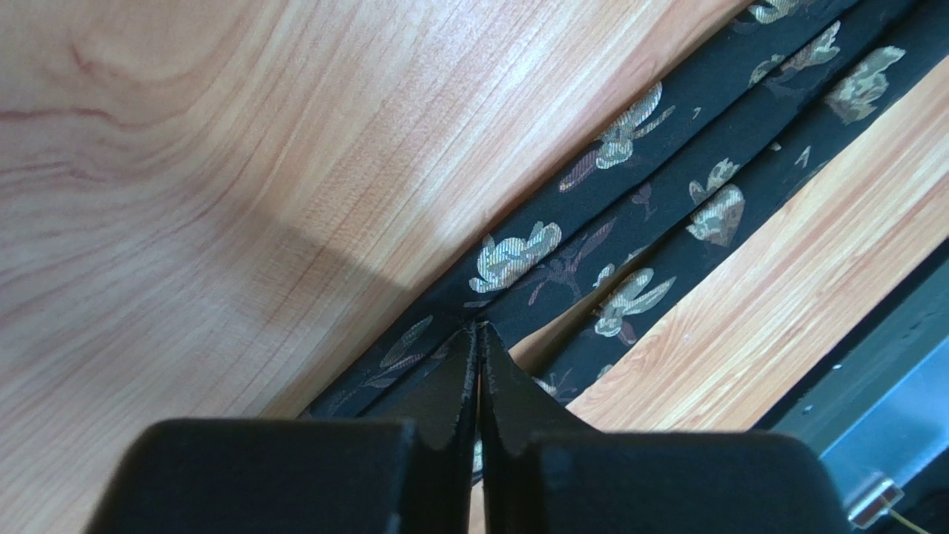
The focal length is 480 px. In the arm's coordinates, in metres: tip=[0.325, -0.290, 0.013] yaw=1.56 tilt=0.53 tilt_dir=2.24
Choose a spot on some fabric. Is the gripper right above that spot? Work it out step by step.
Fabric: at (625, 122)
Where the gripper would land: (473, 325)
Gap right in the image ≈ 0.045 m
Gap up in the image ≈ 0.059 m
Image right, in the arm's axes = (cos(yaw), sin(yaw)) = (cos(1.56), sin(1.56)) = (0.011, 1.000)
Image up, in the arm's axes = (-sin(yaw), cos(yaw)) = (-1.000, 0.011)
Move = gap right * image right + gap up * image up = 0.045 * (0.011, 1.000) + 0.059 * (-1.000, 0.011) = (-0.059, 0.046) m
Target = tip + move = (0.325, -0.290) + (-0.059, 0.046) = (0.266, -0.244) m
Distance to move = sqrt((-0.059)^2 + 0.046^2) = 0.075 m
Lined up (within 0.02 m)? 0.075 >= 0.02, so no
